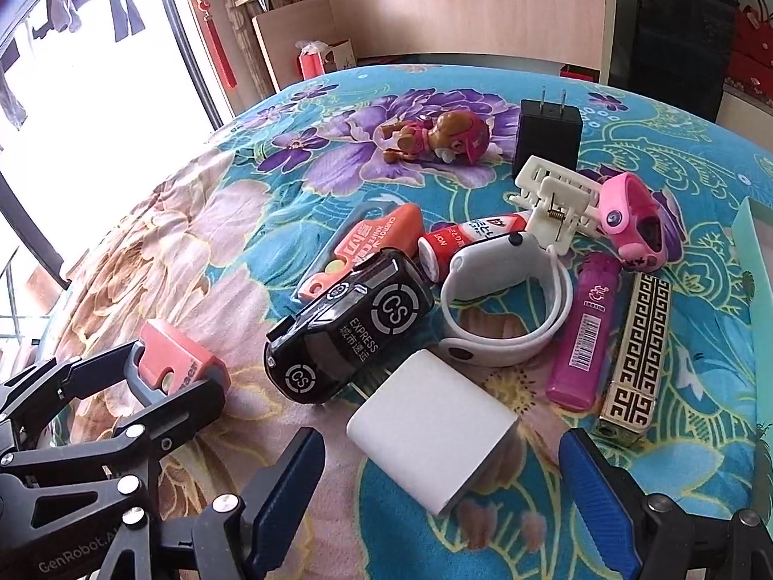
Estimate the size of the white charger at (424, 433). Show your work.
Actual size ≈ 4.0 cm
Edges: (390, 476), (469, 380)
Size in the image = √((469 - 390)² + (476 - 380)²) = 124 px
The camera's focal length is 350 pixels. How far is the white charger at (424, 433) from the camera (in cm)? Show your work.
Distance = focal length · actual size / size in the image = 350 · 4.0 / 124 = 11.3 cm
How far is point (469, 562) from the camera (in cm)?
10.1
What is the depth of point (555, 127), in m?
0.171
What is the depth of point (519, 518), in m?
0.108
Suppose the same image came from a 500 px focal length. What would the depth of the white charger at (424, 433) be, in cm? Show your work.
Distance = focal length · actual size / size in the image = 500 · 4.0 / 124 = 16.1 cm
